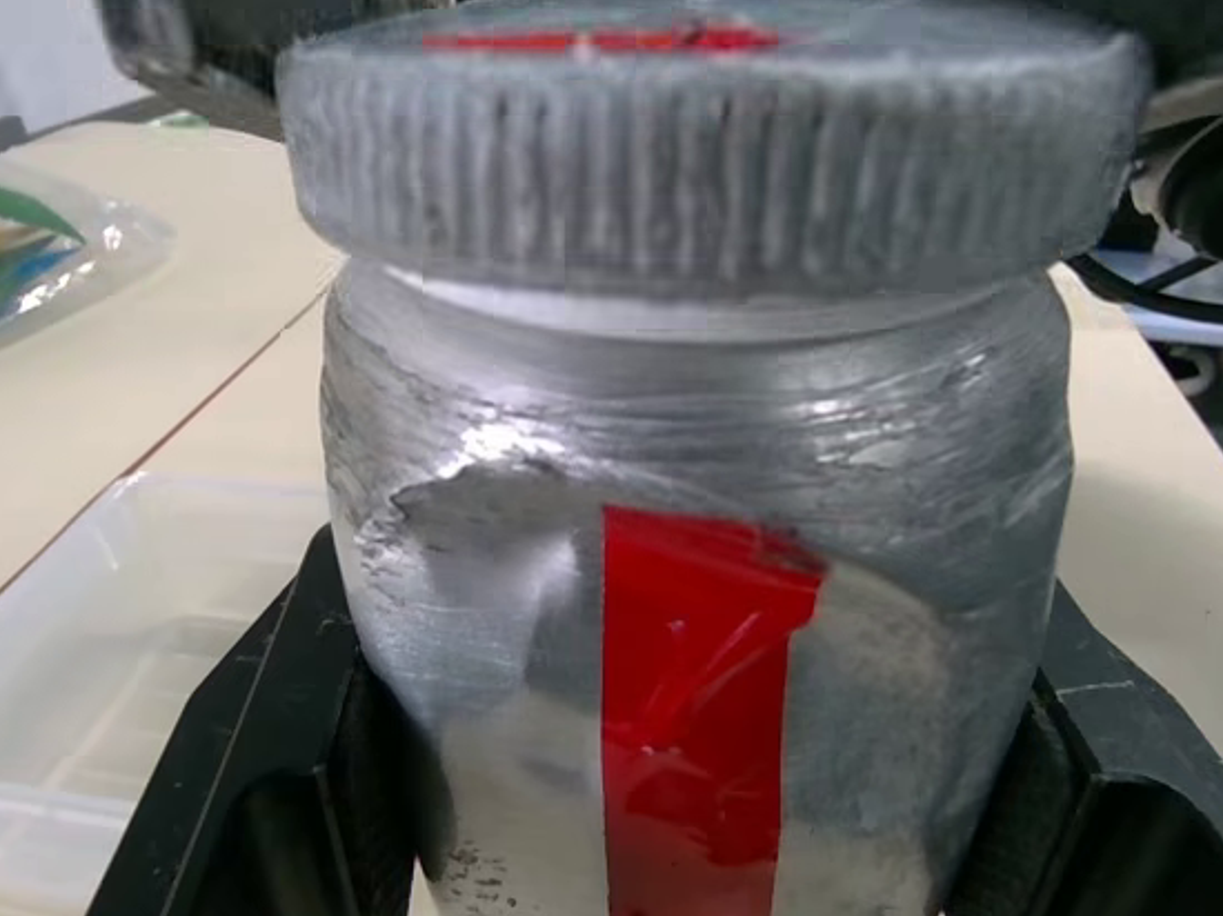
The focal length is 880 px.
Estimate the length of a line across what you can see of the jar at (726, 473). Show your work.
Actual size ≈ 5.0 cm
Opposite edges: (327, 473), (1070, 473)
Size in pixels = 1070 - 327 = 743 px
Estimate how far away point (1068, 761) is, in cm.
5.8
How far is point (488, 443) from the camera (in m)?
0.053
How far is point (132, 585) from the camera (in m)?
0.236
